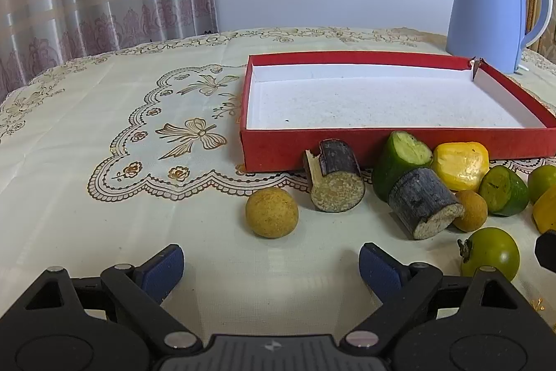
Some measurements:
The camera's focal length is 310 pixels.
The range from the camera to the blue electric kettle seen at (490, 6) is 14.7 inches.
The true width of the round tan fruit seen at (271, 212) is 1.2 inches.
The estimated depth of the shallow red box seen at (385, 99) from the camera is 12.2 inches.
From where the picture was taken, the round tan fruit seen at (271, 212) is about 6.4 inches away.
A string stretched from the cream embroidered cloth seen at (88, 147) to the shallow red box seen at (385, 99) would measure 12.2 inches.
